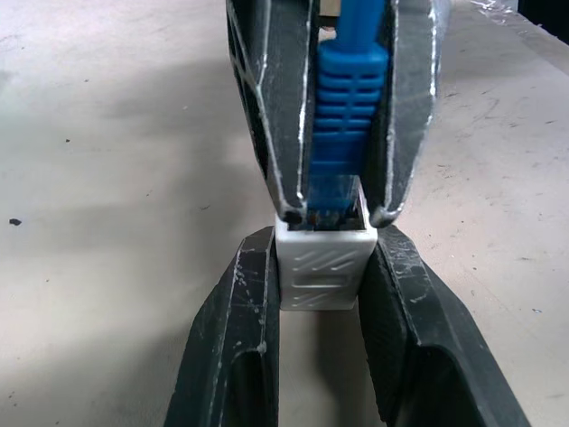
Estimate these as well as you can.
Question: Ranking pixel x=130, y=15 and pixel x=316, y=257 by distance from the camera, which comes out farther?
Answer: Probably pixel x=130, y=15.

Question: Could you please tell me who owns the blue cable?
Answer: I'm sorry, but I can't tell from the photo who owns the blue cable.

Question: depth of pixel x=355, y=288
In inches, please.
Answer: Depth: 3.3 in.

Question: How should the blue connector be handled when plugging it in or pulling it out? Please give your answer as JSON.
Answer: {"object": "blue connector", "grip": "hold the connector body firmly but gently, not the cord", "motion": "keep it straight and in line with the socket", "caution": "release any locking tab before pulling, and avoid twisting or forcing it"}

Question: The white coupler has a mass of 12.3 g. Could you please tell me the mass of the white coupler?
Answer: It is 12.3 g.

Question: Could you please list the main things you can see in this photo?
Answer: I can see two pairs of dark, scuffed gripper fingers, a blue cable connector, and a small white boxy coupler above a pale, marked surface.

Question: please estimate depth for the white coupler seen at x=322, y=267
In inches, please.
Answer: The camera is 3.2 in from the white coupler seen at x=322, y=267.

